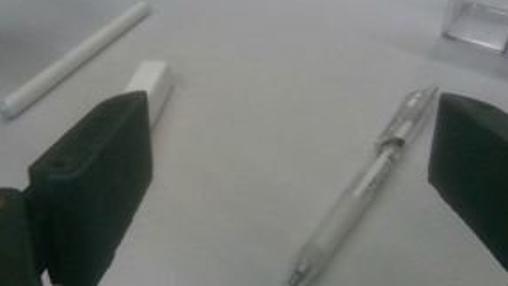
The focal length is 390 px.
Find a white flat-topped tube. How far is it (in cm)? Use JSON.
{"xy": [47, 79], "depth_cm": 26.9}
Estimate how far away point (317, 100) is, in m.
0.24
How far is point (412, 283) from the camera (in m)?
0.15
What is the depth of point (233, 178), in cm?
20.0
